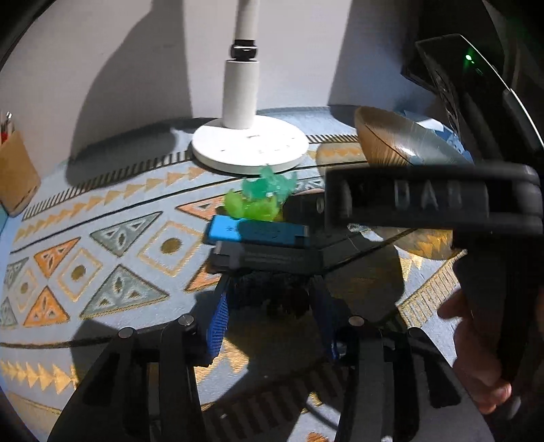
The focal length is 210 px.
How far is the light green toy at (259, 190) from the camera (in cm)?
17.3
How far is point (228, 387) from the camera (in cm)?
9.6
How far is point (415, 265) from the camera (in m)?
0.169
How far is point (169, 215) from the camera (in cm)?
17.8
